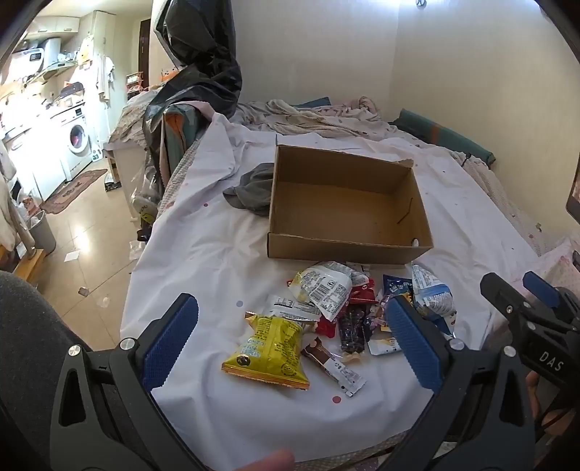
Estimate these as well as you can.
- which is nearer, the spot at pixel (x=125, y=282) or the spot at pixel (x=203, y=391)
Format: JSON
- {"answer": "spot at pixel (x=203, y=391)"}
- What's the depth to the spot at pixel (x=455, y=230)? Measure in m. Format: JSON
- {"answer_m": 0.472}
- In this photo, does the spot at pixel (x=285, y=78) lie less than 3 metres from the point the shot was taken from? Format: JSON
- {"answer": true}
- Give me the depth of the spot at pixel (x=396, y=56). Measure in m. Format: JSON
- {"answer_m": 1.359}
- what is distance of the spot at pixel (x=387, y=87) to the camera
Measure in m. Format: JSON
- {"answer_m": 1.595}
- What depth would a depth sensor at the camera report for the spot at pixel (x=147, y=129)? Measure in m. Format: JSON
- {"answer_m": 0.608}
